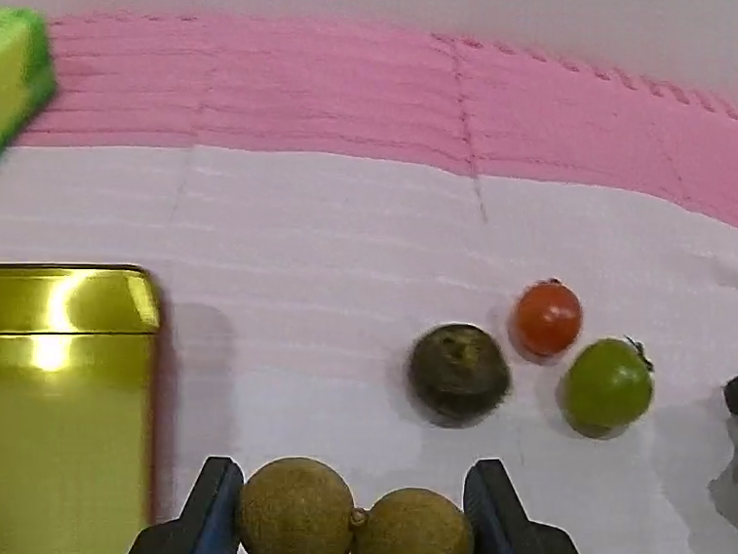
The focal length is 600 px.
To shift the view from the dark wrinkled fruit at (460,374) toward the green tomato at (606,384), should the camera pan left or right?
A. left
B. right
B.
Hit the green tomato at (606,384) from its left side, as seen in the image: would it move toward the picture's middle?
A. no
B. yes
A.
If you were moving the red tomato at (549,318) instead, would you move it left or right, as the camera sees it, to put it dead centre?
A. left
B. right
A.
